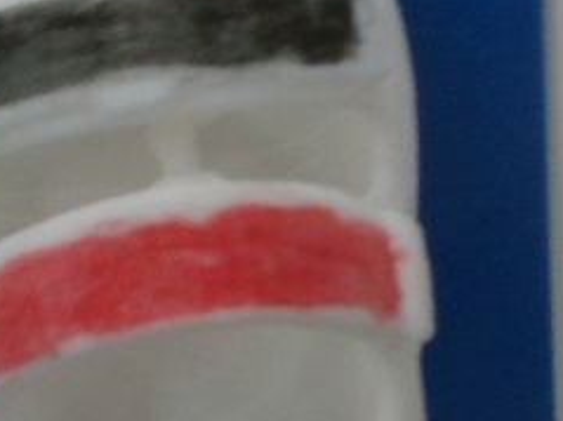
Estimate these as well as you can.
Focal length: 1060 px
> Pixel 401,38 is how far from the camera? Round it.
12cm
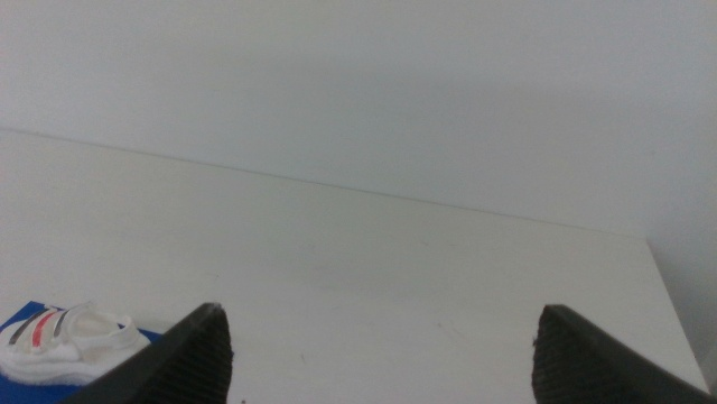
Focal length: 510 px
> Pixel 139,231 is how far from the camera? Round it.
56cm
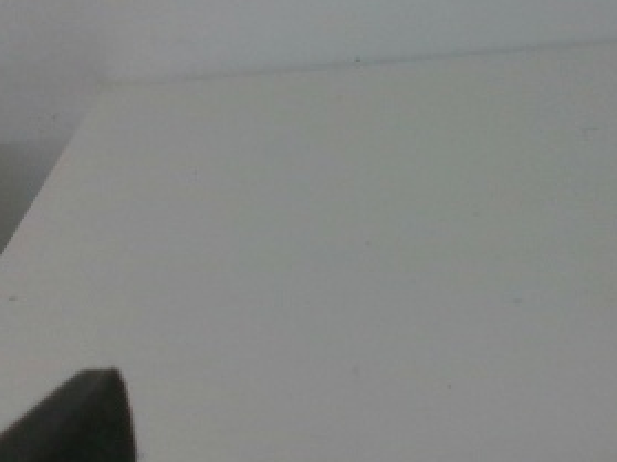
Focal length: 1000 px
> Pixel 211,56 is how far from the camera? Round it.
64cm
